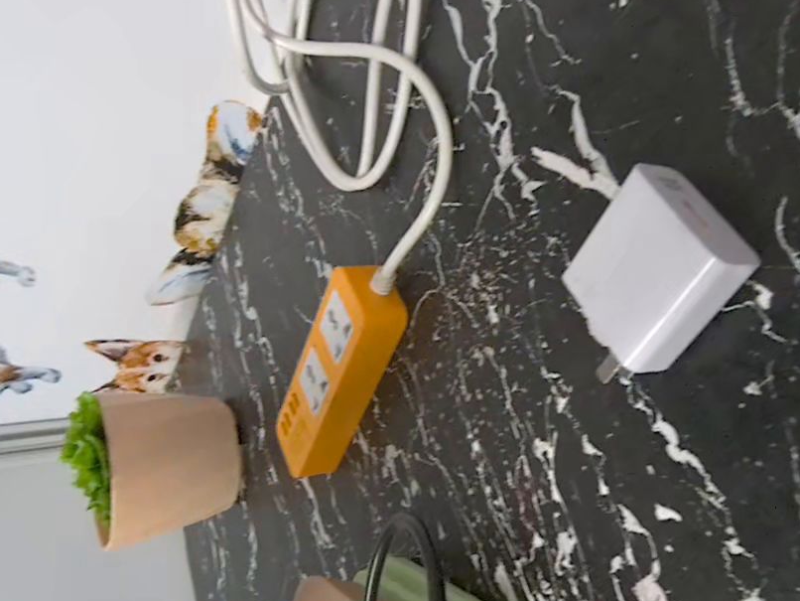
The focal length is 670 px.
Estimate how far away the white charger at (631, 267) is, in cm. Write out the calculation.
Physical size: about 5.1 cm
Edge pixels: (591, 232), (701, 330)
Size in pixels = sqrt((701 - 591)^2 + (330 - 232)^2) = 147 px
Depth = focal length * physical size / size in pixels = 670 * 5.1 / 147 = 23.2 cm
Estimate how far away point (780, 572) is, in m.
0.226
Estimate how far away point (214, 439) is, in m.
0.633
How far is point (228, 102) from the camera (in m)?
0.594
